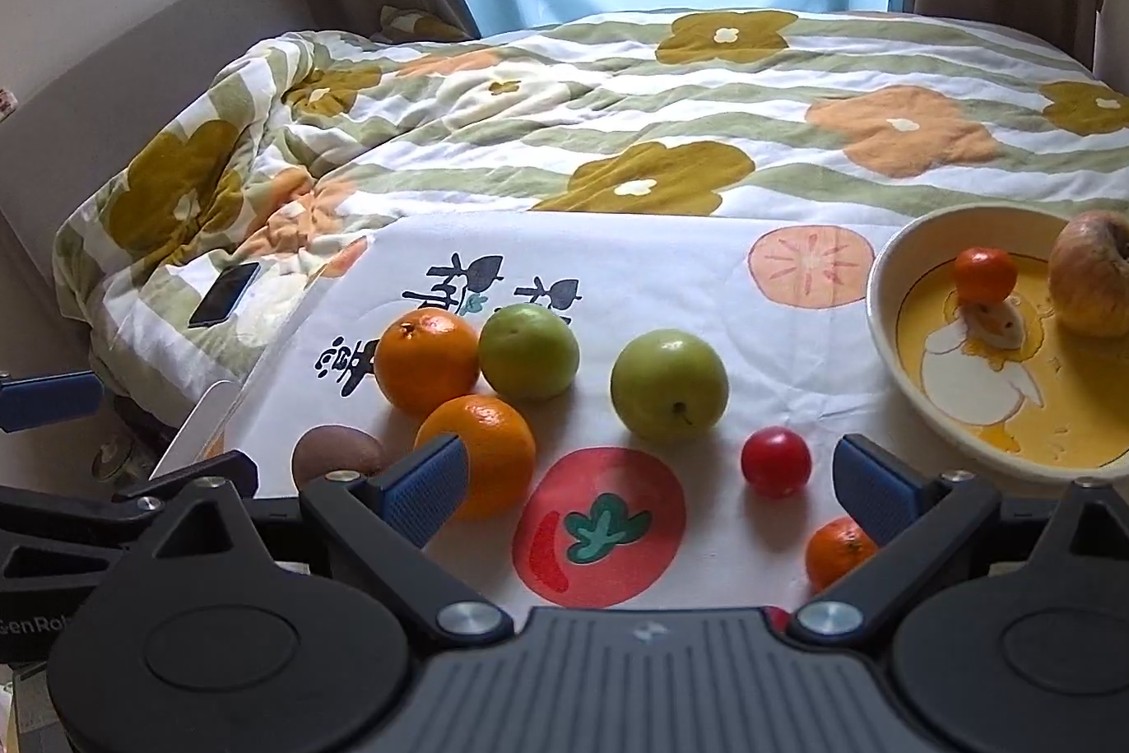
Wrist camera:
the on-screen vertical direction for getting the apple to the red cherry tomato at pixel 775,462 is down
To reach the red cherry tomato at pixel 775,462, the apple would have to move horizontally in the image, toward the left.
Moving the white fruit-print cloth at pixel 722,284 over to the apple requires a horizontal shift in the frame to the right.
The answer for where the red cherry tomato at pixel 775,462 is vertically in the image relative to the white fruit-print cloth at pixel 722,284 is down.
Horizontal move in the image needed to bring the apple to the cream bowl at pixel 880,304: left.
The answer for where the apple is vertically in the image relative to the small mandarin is up.
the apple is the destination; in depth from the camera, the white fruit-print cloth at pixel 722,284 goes closer
